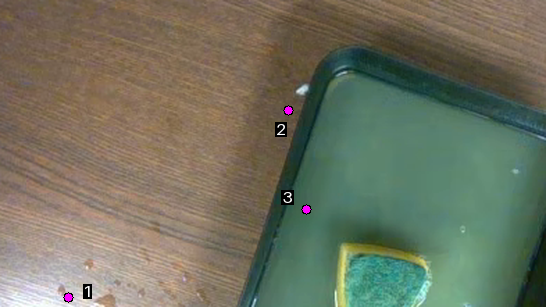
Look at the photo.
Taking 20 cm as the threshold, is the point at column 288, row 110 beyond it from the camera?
yes
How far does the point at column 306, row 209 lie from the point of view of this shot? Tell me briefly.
30.7 cm.
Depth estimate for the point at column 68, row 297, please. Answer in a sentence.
It's roughly 32.8 cm from the lens.
